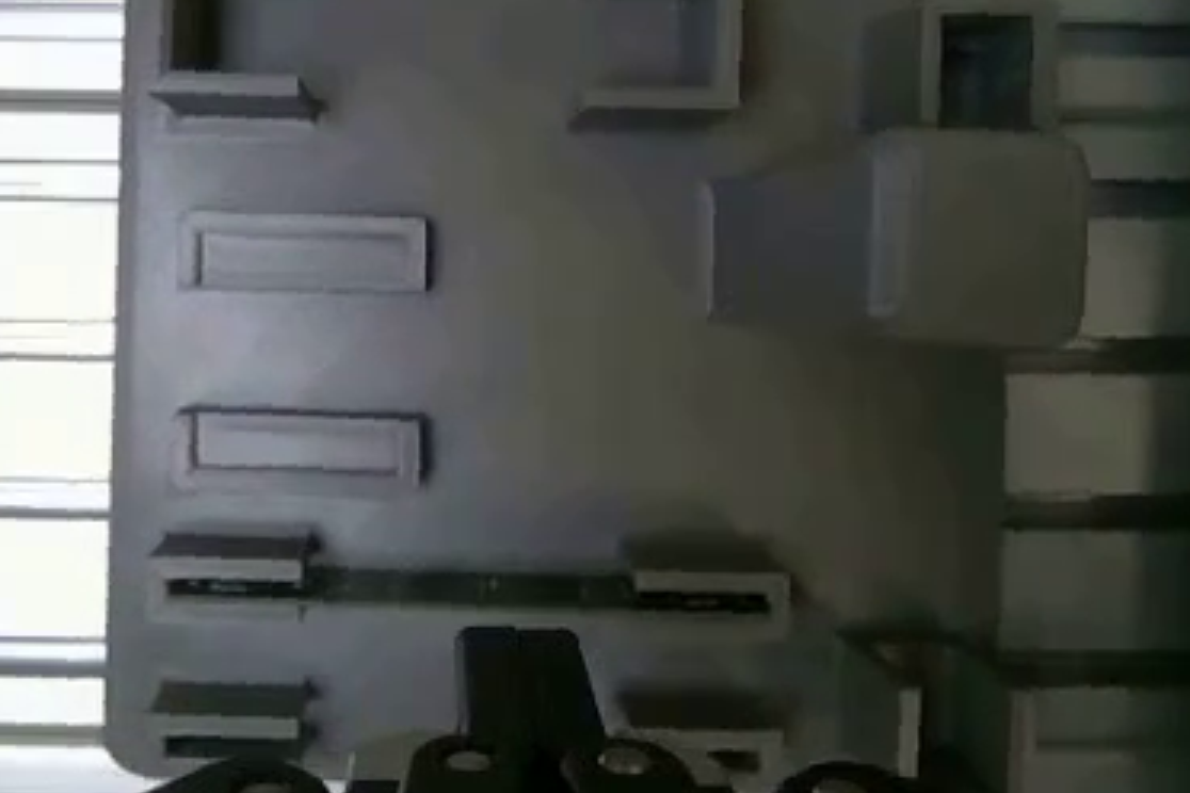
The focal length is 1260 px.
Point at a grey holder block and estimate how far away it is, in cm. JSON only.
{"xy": [961, 59], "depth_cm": 29.1}
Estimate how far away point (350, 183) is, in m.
0.304
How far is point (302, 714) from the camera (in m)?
0.295
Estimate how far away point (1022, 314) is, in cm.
16.8
